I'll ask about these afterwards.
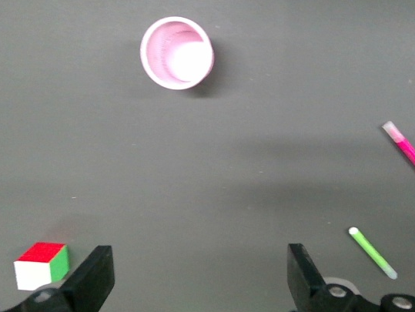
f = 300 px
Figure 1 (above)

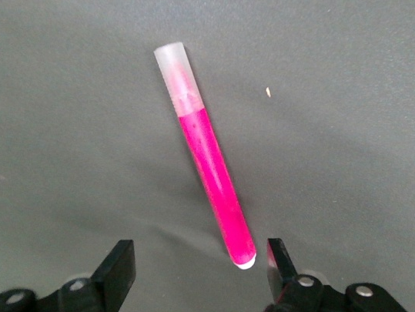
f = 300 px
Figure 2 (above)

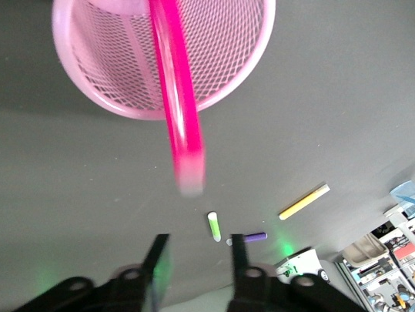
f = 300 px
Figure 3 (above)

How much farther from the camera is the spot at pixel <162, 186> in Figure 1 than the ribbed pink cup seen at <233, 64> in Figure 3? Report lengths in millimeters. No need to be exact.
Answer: 387 millimetres
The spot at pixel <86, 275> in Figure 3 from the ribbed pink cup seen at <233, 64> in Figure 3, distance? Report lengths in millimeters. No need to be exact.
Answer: around 502 millimetres
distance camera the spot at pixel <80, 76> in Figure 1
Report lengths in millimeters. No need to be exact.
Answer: around 493 millimetres
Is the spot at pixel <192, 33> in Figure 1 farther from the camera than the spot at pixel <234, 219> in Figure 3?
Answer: no
